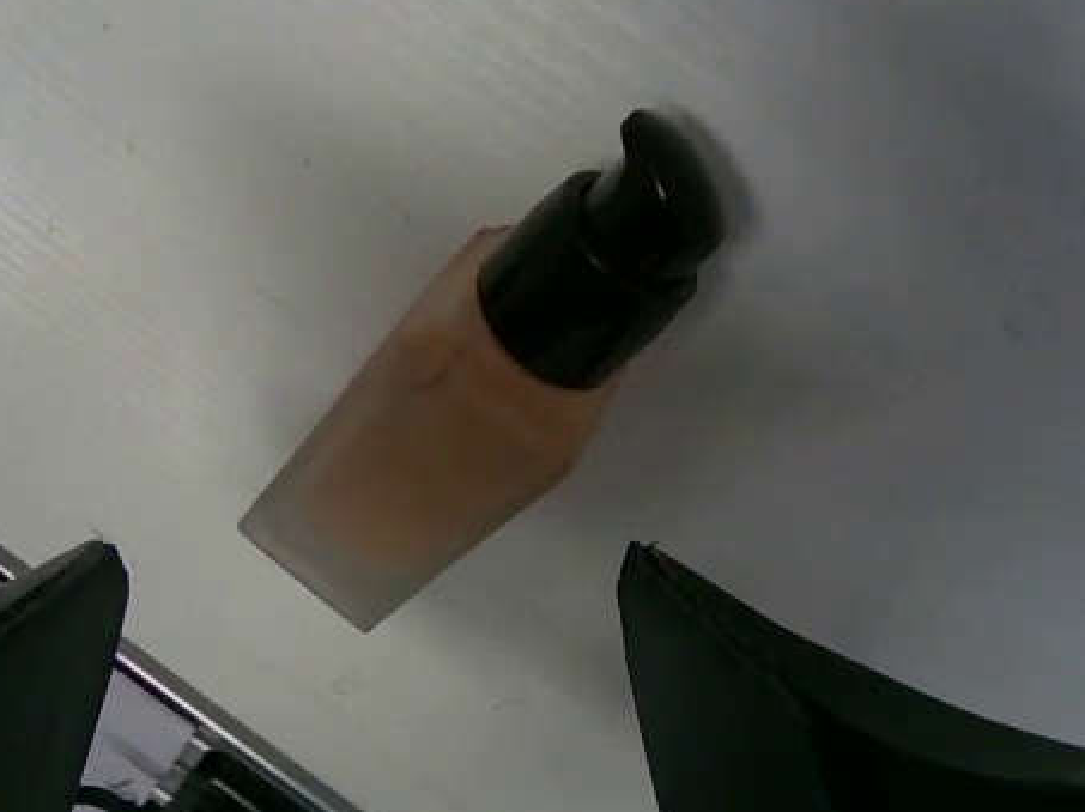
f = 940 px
Width-wise, the beige bottle comes in at 1.2 inches.
